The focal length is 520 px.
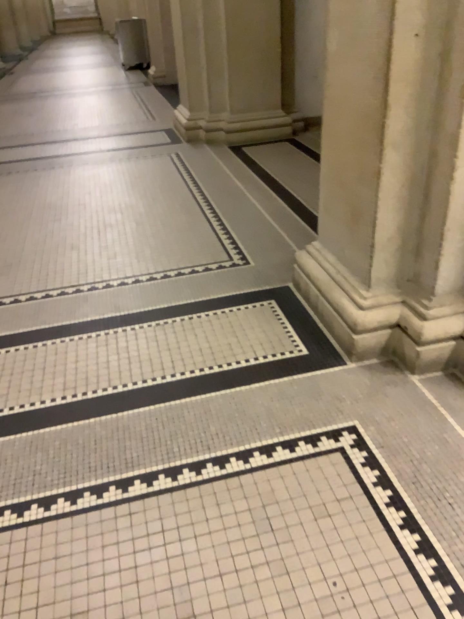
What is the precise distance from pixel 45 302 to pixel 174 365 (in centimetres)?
95

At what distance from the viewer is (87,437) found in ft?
6.07

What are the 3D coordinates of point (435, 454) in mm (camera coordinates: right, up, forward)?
(664, -494, 1687)

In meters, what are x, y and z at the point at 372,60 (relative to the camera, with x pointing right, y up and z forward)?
(0.49, 0.83, 1.78)

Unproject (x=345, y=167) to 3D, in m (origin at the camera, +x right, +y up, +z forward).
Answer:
(0.46, 0.54, 2.08)

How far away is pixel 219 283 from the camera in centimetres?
280

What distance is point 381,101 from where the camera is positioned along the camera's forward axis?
1.78 m

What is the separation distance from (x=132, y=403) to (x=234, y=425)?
1.36 feet

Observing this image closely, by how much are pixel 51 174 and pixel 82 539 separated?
397 centimetres

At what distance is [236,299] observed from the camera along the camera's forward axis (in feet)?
8.60

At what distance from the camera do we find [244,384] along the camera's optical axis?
80.8 inches

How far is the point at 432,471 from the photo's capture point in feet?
5.34

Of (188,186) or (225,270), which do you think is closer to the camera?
(225,270)

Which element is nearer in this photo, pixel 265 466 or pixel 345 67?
pixel 265 466

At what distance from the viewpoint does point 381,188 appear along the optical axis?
6.12ft

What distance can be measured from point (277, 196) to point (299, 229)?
0.66m

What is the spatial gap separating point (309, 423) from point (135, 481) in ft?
2.07

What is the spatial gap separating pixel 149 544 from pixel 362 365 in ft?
3.60

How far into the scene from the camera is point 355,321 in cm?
209

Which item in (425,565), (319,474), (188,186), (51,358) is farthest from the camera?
(188,186)

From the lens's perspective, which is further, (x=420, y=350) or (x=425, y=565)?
(x=420, y=350)

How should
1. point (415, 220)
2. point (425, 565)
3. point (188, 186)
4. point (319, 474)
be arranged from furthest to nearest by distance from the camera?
point (188, 186)
point (415, 220)
point (319, 474)
point (425, 565)

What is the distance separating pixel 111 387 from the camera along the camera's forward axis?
2.09 metres
